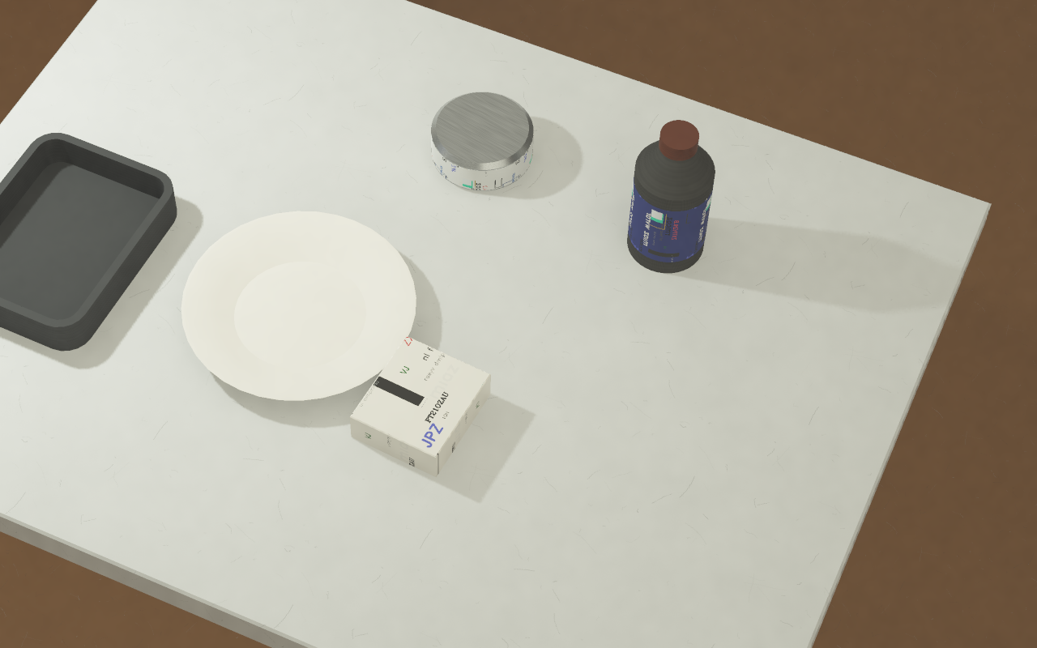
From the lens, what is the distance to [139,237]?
168.2 centimetres

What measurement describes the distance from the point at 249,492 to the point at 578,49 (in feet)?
5.406

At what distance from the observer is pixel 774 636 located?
5.014 feet

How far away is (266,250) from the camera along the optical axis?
5.596ft

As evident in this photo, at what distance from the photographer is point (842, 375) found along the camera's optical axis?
1.661m

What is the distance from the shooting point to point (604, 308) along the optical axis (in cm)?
169.3

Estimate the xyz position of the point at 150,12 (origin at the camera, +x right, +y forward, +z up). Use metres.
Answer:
(-0.323, 1.867, 0.274)

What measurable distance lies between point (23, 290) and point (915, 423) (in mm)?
1410

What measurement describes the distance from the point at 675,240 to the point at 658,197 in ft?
0.172

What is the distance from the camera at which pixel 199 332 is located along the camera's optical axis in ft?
5.415

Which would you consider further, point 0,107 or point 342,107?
point 0,107

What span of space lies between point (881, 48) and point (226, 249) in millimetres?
1668

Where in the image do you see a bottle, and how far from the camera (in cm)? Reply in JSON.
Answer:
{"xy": [671, 200], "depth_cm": 163.9}

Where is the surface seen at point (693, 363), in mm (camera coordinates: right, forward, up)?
(137, 1664, -31)

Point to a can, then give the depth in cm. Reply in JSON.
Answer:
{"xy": [482, 141], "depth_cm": 174.5}

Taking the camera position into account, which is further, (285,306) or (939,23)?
(939,23)

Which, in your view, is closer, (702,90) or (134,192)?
(134,192)

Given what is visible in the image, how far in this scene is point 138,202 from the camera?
174.0 centimetres

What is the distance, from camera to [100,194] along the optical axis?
174.3 cm
